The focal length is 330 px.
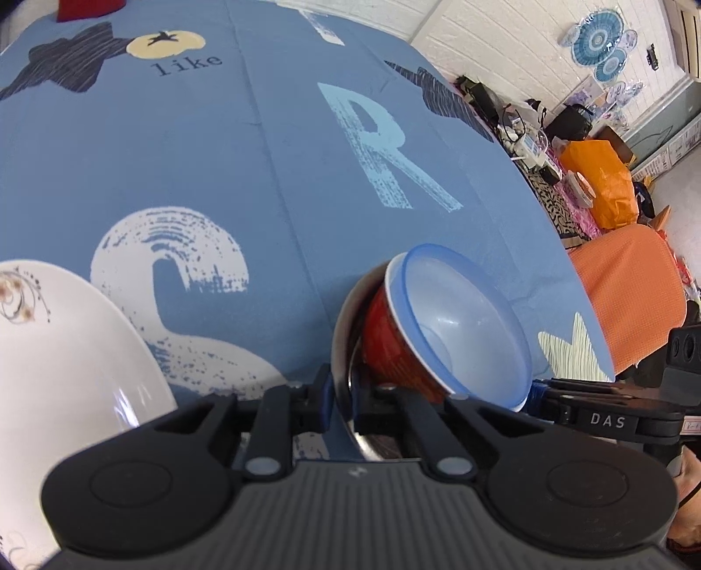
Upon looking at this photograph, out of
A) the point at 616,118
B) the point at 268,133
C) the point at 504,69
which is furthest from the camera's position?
the point at 616,118

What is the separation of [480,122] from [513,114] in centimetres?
46.2

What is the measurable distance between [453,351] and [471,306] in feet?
0.100

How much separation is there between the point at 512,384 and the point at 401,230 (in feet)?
0.535

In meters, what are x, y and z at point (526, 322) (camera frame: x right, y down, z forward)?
(0.175, 0.032, 0.317)

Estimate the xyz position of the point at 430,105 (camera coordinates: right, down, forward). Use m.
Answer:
(0.112, -0.305, 0.463)

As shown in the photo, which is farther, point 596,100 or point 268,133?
point 596,100

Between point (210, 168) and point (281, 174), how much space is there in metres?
0.058

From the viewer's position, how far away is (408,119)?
1.290 ft

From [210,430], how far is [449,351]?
153 mm

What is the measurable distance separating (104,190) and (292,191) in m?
0.148

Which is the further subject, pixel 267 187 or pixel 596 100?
pixel 596 100

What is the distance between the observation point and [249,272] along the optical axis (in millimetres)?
199

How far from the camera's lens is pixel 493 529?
41mm

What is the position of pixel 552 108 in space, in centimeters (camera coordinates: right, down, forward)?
(83.1, -80.1, 108.7)

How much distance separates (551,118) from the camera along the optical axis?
114.7cm

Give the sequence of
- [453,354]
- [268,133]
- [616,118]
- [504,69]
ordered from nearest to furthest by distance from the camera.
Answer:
[453,354], [268,133], [504,69], [616,118]

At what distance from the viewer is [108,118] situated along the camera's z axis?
188 mm

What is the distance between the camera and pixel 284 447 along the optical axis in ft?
0.219

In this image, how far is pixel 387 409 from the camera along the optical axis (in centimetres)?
10.0

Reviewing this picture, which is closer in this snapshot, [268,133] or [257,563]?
[257,563]

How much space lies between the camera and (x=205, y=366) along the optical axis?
0.531 ft

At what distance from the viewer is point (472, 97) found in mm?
810
